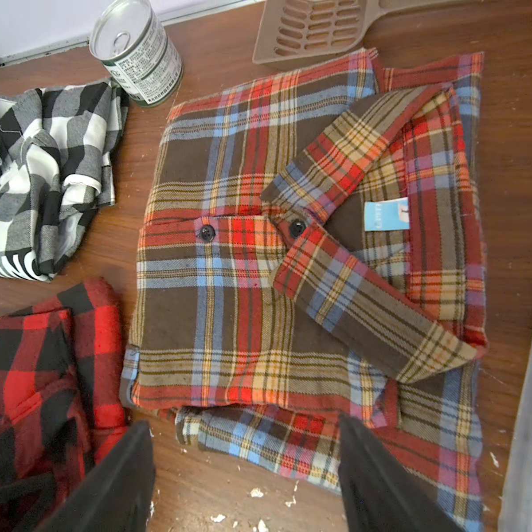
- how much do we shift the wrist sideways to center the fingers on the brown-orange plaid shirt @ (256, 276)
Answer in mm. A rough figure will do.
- Right 20 mm
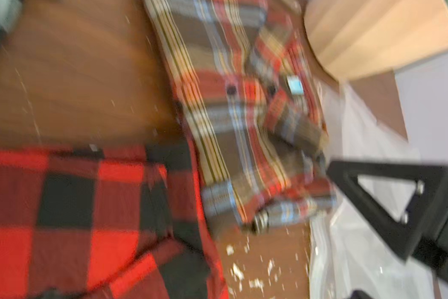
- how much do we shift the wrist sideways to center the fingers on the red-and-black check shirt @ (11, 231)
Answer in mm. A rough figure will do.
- Left 118 mm
